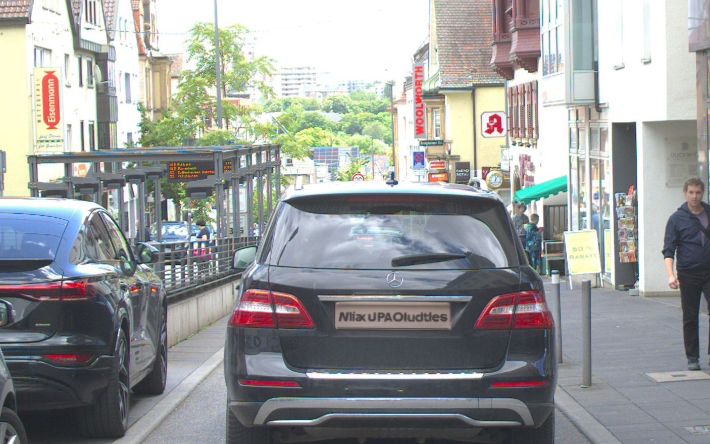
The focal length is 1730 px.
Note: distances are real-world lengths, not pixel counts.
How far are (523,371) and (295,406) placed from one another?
48.7 inches

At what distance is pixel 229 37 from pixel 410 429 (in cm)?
3753

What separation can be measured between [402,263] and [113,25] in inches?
2731

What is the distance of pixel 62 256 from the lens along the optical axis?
11.2 m

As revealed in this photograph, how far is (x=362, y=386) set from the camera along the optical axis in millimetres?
9122

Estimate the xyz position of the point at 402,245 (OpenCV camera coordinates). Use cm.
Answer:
(26, 13, 933)

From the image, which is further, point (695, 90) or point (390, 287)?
point (695, 90)

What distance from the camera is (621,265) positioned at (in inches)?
1321

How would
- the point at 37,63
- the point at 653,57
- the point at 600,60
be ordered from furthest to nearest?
the point at 37,63 > the point at 600,60 > the point at 653,57

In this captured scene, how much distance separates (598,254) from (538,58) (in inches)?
478

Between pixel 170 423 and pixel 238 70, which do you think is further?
pixel 238 70

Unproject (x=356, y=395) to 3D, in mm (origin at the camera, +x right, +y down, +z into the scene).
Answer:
(6, 911, 9146)

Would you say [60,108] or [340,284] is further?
[60,108]

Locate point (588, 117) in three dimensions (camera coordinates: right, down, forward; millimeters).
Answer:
(4969, -2213, 36732)

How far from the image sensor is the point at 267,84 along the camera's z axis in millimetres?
47904

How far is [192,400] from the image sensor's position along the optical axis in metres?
14.1

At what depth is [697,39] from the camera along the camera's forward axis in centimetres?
2616

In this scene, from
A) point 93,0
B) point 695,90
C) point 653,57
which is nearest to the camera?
point 695,90

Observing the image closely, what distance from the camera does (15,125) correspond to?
61479 mm

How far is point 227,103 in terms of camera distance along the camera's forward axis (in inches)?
1834

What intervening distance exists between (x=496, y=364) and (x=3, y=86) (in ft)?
177

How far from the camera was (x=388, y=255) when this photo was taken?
936 centimetres

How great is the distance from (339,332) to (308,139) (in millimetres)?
36994
